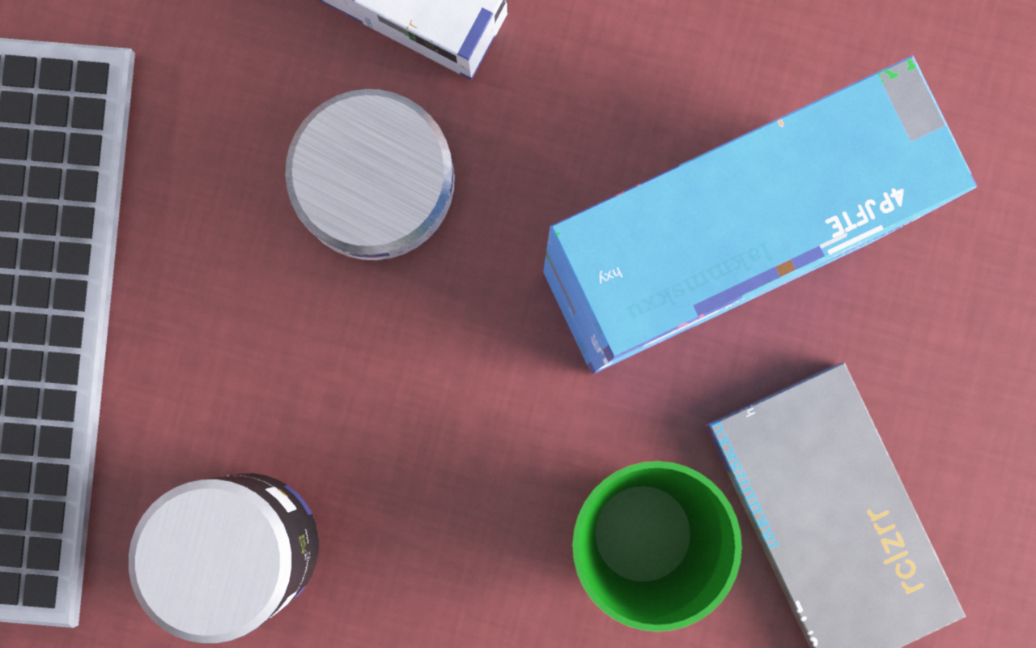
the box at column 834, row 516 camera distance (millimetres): 815
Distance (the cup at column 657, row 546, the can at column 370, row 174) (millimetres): 242
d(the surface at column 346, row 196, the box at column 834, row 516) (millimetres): 296
